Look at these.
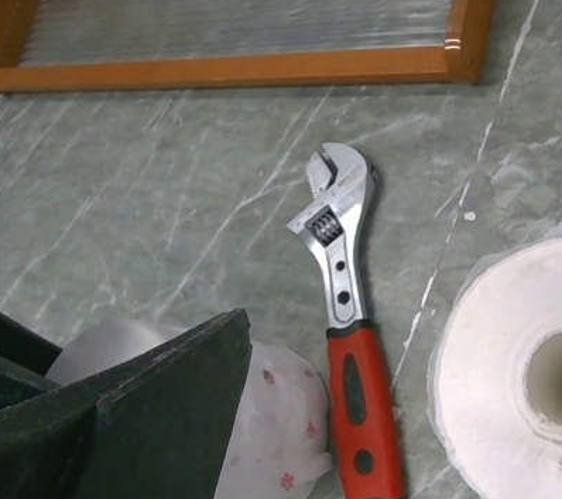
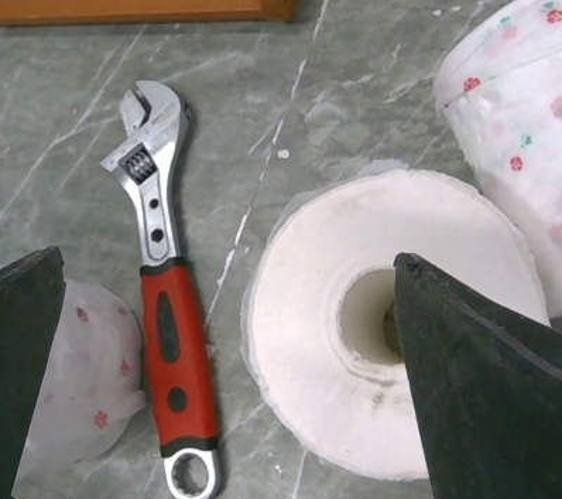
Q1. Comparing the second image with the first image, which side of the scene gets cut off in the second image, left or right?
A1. Left.

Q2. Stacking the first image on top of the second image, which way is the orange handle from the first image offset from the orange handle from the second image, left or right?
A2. Right.

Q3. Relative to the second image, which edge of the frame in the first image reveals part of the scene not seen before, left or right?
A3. Left.

